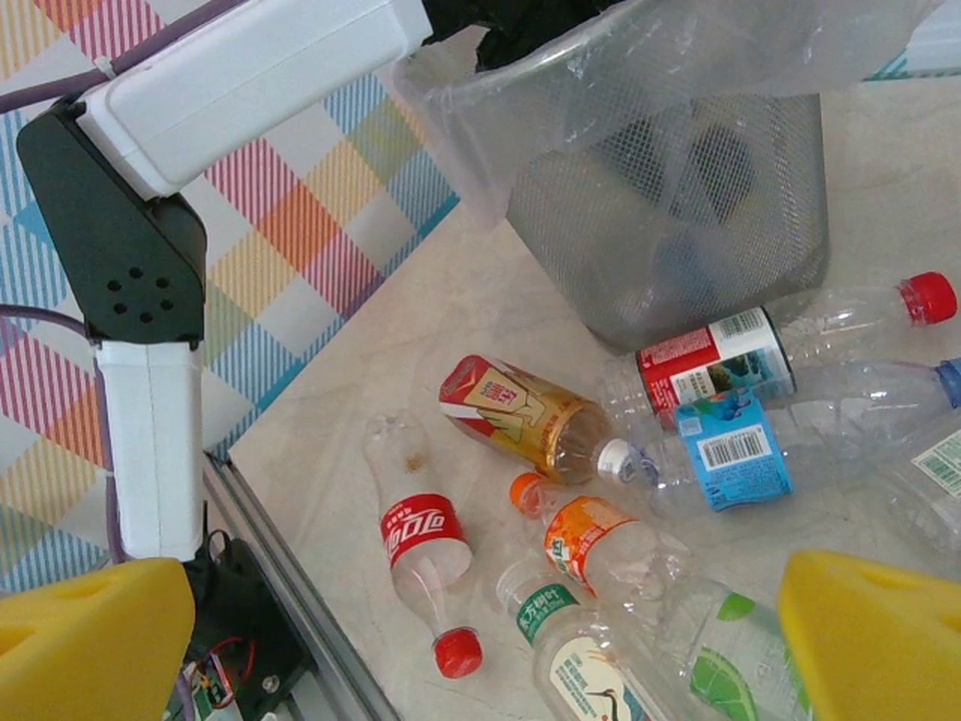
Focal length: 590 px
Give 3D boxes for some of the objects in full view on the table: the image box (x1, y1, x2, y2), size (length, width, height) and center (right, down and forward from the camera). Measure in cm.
- bottle with orange label: [511, 473, 692, 616], [14.0, 5.2, 6.0], [7.0, 12.1, 39.1] cm
- bottle with orange label: [438, 354, 652, 485], [18.0, 6.1, 6.7], [5.0, 5.8, 46.2] cm
- bottle with red label: [363, 410, 482, 679], [23.2, 6.1, 6.3], [-4.2, 13.3, 46.5] cm

